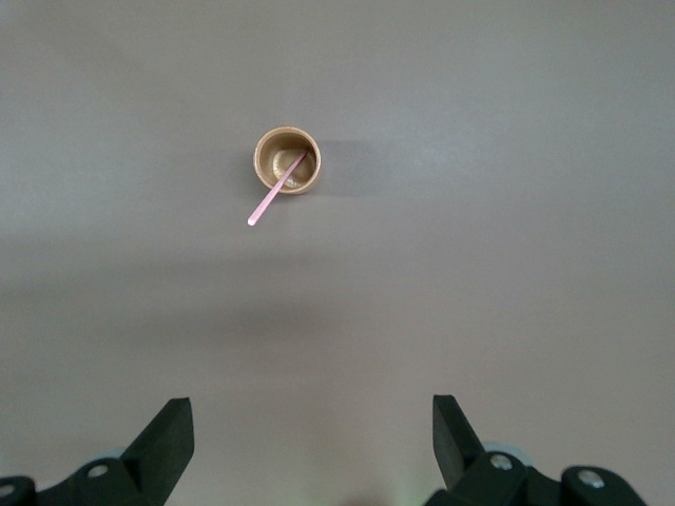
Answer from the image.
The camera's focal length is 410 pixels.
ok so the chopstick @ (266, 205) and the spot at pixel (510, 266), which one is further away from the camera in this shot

spot at pixel (510, 266)

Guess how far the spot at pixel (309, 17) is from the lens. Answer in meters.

0.578

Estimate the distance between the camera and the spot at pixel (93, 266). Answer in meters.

0.644

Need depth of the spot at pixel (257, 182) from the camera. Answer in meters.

0.618

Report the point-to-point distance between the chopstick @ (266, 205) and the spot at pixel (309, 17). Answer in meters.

0.303

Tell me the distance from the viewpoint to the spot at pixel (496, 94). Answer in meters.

0.591

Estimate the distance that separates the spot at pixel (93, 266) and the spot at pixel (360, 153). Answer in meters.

0.456

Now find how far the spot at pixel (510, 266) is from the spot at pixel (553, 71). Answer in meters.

0.290

